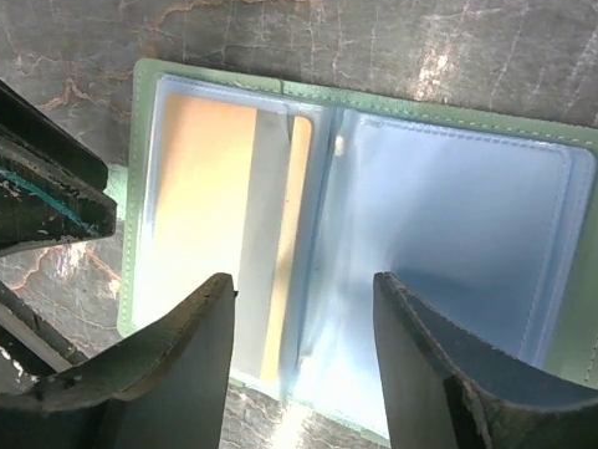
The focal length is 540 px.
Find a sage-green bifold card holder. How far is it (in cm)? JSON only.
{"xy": [308, 188], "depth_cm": 16.4}
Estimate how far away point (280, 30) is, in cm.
16.4
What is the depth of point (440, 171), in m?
0.145
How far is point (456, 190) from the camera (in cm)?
14.3
